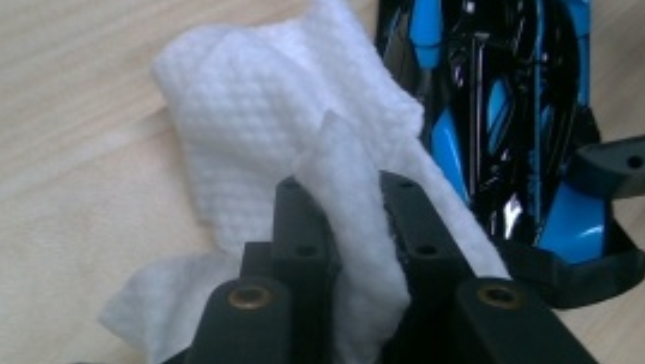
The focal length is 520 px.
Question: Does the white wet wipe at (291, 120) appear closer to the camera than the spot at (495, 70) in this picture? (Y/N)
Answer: Y

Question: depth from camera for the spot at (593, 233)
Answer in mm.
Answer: That's 135 mm.

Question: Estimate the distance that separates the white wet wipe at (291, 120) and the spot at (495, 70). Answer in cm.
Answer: Around 6.5 cm.

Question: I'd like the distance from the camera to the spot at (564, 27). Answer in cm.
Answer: Somewhere near 14.8 cm.

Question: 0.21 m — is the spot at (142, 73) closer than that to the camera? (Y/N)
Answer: Y

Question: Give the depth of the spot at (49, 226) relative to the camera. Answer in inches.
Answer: 4.6 in from the camera.

